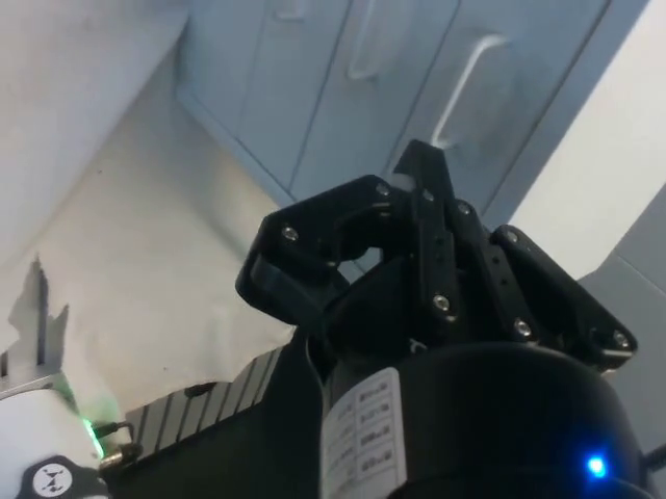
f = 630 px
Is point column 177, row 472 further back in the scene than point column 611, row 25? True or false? true
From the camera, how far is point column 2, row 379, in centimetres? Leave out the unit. 70.6
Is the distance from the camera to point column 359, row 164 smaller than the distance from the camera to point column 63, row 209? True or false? true
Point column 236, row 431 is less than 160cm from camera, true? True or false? true
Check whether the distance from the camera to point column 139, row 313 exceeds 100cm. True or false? false
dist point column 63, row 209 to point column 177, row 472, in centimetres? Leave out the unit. 65.9
